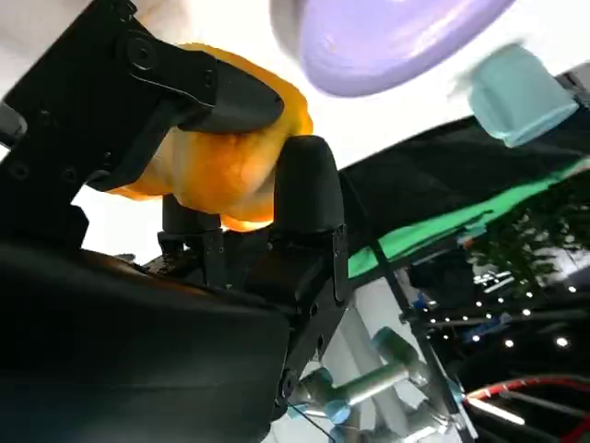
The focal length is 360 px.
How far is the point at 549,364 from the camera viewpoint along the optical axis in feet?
14.149

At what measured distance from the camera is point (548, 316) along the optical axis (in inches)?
175.93

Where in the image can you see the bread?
(221, 171)

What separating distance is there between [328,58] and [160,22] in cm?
12.5

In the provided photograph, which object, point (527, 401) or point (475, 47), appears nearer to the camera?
point (475, 47)

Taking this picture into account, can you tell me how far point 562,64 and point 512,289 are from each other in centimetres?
475.9

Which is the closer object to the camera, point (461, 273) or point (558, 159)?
point (558, 159)

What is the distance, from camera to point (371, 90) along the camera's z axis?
1.049 ft

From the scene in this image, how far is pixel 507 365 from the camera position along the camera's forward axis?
184.11 inches

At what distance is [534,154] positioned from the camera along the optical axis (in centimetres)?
93.1

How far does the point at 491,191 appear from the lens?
0.910 meters

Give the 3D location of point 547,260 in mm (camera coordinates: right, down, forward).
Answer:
(2937, 417, 4173)

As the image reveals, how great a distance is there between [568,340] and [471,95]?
528.0cm

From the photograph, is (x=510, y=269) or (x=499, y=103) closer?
(x=499, y=103)

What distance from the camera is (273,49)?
24.8 centimetres

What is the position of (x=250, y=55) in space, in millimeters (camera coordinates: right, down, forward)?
(-31, -115, 244)

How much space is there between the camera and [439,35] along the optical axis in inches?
11.83

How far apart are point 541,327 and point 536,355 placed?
361mm
